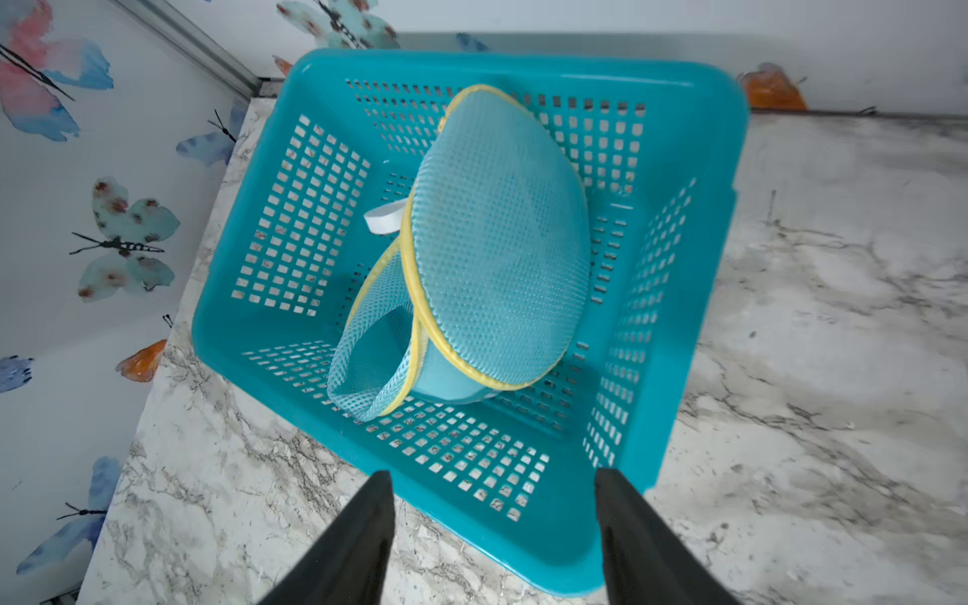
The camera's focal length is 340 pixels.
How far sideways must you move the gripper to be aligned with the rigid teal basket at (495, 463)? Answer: 0.5 cm to the right
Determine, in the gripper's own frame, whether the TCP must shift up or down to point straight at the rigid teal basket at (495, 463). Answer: down
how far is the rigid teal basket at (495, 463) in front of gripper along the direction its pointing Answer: 9.4 cm
